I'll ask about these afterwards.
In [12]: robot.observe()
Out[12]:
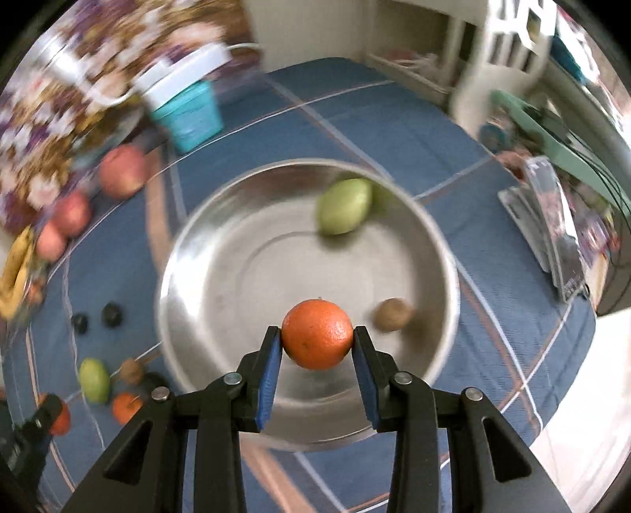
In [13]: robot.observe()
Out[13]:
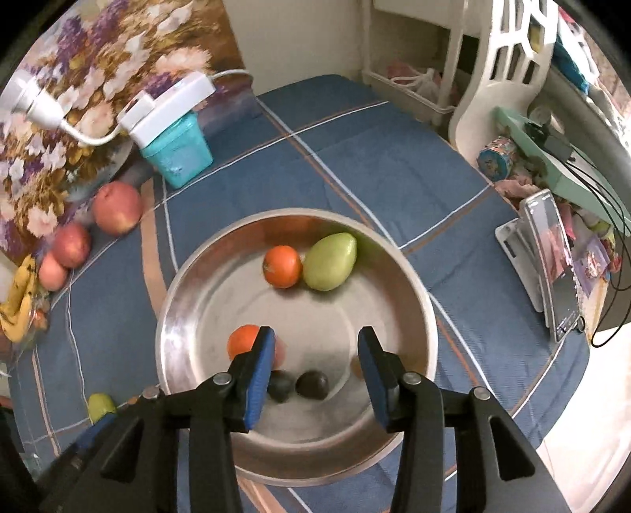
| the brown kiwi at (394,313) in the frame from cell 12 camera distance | 16.5 centimeters |
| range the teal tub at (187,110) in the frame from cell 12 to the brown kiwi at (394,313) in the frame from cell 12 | 31.9 centimeters |
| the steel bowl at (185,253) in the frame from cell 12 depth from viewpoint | 19.0 centimeters |
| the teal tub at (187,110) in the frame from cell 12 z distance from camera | 22.1 centimeters |
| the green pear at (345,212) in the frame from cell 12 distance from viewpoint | 18.5 centimeters |
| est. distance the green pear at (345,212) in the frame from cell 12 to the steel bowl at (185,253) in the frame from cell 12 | 14.0 centimeters |
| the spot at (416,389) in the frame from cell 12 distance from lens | 6.9 centimeters |
